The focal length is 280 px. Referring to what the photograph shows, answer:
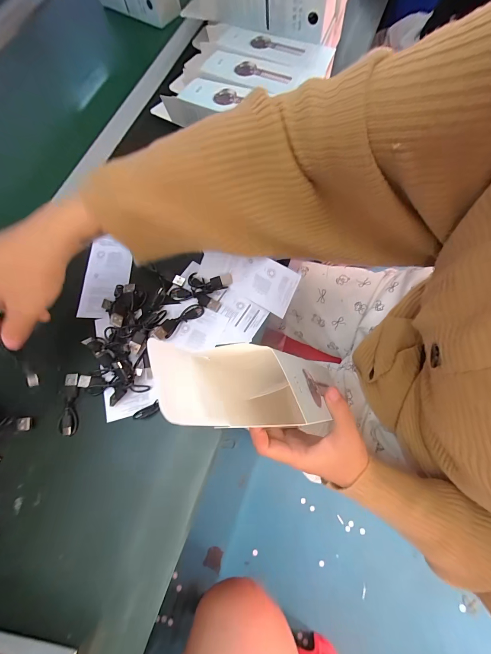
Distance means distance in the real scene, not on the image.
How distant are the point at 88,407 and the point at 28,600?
16.7cm

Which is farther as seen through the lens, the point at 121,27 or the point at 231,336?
the point at 121,27

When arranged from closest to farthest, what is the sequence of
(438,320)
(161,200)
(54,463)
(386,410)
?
1. (161,200)
2. (438,320)
3. (54,463)
4. (386,410)

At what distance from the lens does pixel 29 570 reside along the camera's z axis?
25.7cm

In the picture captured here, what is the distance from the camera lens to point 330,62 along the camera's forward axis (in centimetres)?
40.6

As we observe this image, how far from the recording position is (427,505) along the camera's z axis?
27.0 cm

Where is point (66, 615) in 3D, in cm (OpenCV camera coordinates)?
(-15.8, 25.6, 24.9)

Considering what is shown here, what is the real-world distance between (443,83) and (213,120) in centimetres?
16.2

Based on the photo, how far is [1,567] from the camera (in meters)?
0.257

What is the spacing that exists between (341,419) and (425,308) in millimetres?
136

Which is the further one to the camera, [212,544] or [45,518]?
[212,544]

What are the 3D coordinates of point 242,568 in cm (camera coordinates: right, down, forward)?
(-0.8, 72.5, 84.2)

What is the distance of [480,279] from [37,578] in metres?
0.456

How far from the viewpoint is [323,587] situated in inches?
32.95

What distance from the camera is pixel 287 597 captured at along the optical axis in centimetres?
81.2

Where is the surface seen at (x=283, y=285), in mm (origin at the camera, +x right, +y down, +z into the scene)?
(42, -46, 307)

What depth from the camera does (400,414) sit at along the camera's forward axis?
1.189ft

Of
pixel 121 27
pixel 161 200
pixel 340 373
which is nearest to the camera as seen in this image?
pixel 161 200

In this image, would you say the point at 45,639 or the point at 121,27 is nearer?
the point at 45,639

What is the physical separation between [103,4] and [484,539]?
0.983 metres

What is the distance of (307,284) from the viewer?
19.03 inches

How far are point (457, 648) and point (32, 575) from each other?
1.178 m

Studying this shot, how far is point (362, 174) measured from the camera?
252 mm
